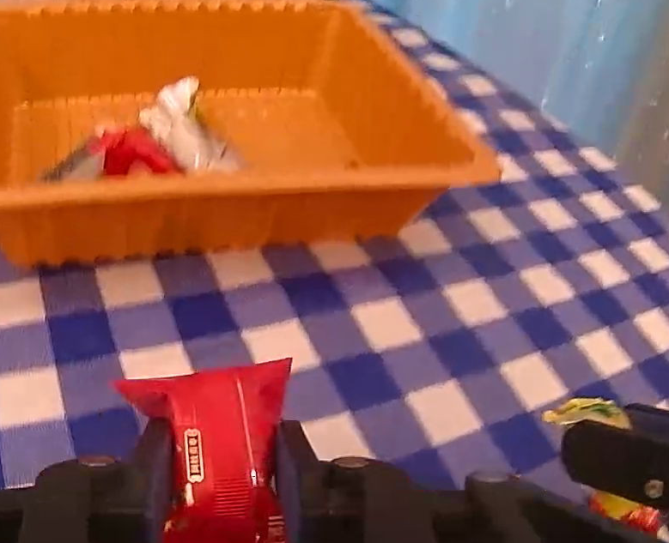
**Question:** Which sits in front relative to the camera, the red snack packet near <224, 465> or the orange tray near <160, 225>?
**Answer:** Looks like the red snack packet.

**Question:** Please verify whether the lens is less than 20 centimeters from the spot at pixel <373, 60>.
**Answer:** No

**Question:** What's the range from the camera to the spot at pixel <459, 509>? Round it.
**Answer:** Depth: 9 centimeters.

